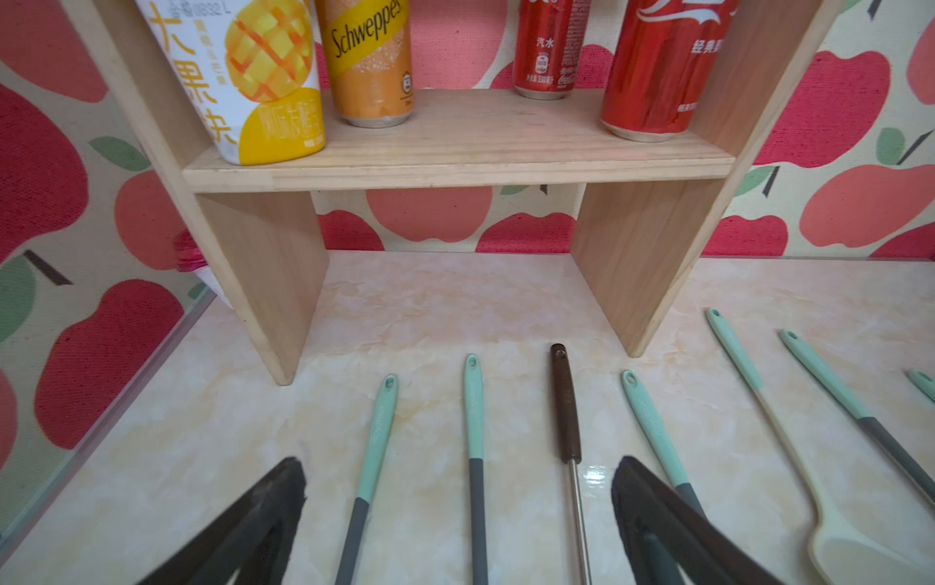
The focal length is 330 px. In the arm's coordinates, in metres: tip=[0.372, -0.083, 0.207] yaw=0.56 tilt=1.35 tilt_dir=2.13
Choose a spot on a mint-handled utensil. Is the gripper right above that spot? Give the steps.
Mint-handled utensil: pixel (384, 407)
Spot straight below the gripper: below the picture
Error right in the picture ≈ -0.068 m
Error up in the picture ≈ 0.130 m
Picture right, in the arm's axes = (cos(yaw), sin(yaw)) = (cos(0.56), sin(0.56)) = (0.847, 0.531)
Picture up, in the arm's axes = (-sin(yaw), cos(yaw)) = (-0.531, 0.847)
Move = error right · picture right + error up · picture up = -0.068 · (0.847, 0.531) + 0.130 · (-0.531, 0.847) = (-0.127, 0.074) m
Target = tip + move = (0.372, -0.083) + (-0.127, 0.074) = (0.245, -0.009) m
Distance to move = √((-0.127)² + 0.074²) = 0.147 m
Lined up (within 0.02 m)? 0.147 ≥ 0.02, so no
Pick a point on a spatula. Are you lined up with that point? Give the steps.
Spatula: pixel (835, 541)
Spot straight below the gripper: below the picture
Error right in the picture ≈ 0.292 m
Error up in the picture ≈ 0.036 m
Picture right, in the arm's axes = (cos(yaw), sin(yaw)) = (cos(0.56), sin(0.56)) = (0.847, 0.531)
Picture up, in the arm's axes = (-sin(yaw), cos(yaw)) = (-0.531, 0.847)
Move = error right · picture right + error up · picture up = 0.292 · (0.847, 0.531) + 0.036 · (-0.531, 0.847) = (0.228, 0.186) m
Target = tip + move = (0.372, -0.083) + (0.228, 0.186) = (0.600, 0.103) m
Distance to move = √(0.228² + 0.186²) = 0.294 m
Lined up (within 0.02 m)? 0.294 ≥ 0.02, so no
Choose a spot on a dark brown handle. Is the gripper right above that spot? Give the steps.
Dark brown handle: pixel (563, 388)
Spot straight below the gripper: below the picture
Error right in the picture ≈ 0.104 m
Error up in the picture ≈ 0.146 m
Picture right, in the arm's axes = (cos(yaw), sin(yaw)) = (cos(0.56), sin(0.56)) = (0.847, 0.531)
Picture up, in the arm's axes = (-sin(yaw), cos(yaw)) = (-0.531, 0.847)
Move = error right · picture right + error up · picture up = 0.104 · (0.847, 0.531) + 0.146 · (-0.531, 0.847) = (0.011, 0.179) m
Target = tip + move = (0.372, -0.083) + (0.011, 0.179) = (0.383, 0.096) m
Distance to move = √(0.011² + 0.179²) = 0.179 m
Lined up (within 0.02 m)? 0.179 ≥ 0.02, so no
